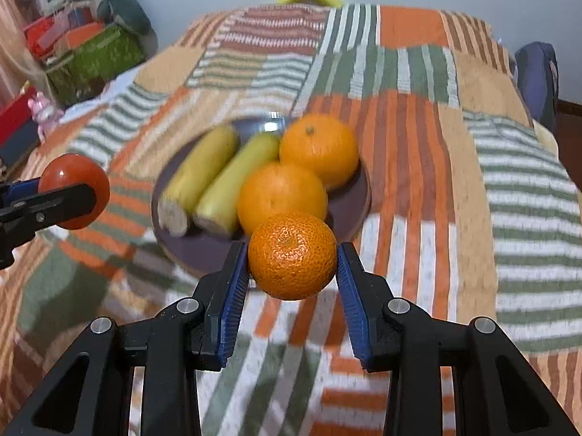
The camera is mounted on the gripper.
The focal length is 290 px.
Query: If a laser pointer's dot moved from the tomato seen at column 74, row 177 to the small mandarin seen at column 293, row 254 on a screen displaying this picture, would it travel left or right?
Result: right
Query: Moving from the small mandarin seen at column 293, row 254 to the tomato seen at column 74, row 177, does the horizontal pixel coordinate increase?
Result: no
